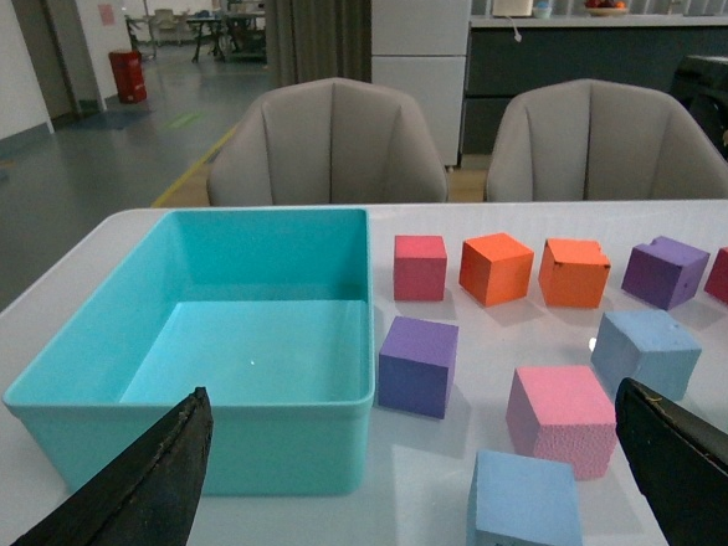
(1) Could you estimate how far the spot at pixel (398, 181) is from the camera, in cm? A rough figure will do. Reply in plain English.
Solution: From the viewpoint of this photo, the spot at pixel (398, 181) is 100 centimeters away.
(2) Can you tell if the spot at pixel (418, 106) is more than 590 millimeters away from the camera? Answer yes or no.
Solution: Yes
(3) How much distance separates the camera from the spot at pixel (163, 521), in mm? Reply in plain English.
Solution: In this image, the depth of the spot at pixel (163, 521) is roughly 78 millimeters.
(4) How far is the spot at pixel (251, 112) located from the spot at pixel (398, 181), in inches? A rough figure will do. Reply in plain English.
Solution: The estimated distance from the spot at pixel (398, 181) to the spot at pixel (251, 112) is 13 inches.
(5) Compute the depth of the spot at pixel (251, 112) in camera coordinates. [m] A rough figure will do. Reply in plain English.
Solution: The spot at pixel (251, 112) sits 1.02 meters from the camera.
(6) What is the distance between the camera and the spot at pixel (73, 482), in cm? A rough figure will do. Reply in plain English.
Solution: From the viewpoint of this photo, the spot at pixel (73, 482) is 34 centimeters away.
